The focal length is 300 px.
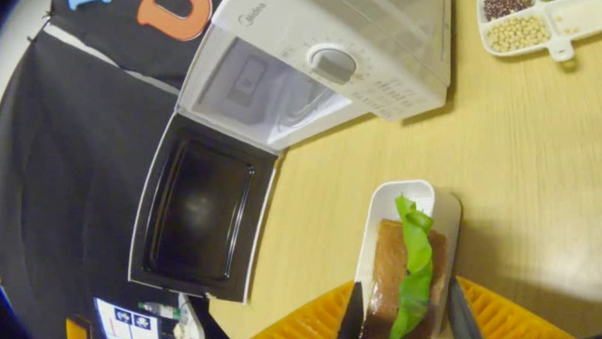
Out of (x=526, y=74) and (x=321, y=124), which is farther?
(x=321, y=124)

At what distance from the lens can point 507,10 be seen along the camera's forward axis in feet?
0.734

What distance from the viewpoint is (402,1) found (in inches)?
9.20

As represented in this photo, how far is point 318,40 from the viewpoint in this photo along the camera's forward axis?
221 mm

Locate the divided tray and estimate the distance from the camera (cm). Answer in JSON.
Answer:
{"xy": [548, 11], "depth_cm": 17.2}

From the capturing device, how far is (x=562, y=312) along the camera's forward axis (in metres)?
0.111

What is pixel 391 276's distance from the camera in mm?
120

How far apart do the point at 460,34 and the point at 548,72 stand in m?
0.150

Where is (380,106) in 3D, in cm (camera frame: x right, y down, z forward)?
(8.3, -7.8, 29.9)

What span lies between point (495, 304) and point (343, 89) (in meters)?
0.253

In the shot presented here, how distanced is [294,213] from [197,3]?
2.488 ft

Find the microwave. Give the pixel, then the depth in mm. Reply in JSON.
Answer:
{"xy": [335, 33], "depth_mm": 210}

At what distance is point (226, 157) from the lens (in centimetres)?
55.2

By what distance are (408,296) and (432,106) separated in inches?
9.01

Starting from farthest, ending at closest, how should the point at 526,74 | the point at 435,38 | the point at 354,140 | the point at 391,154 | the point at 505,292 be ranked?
the point at 354,140
the point at 391,154
the point at 435,38
the point at 526,74
the point at 505,292

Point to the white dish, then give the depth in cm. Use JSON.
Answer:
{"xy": [436, 208], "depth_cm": 19.1}

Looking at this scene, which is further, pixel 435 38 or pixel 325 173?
pixel 325 173

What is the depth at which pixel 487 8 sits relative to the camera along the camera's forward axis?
0.251m

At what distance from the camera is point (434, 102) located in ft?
0.861

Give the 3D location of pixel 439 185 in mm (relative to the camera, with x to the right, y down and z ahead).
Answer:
(129, 17, 250)
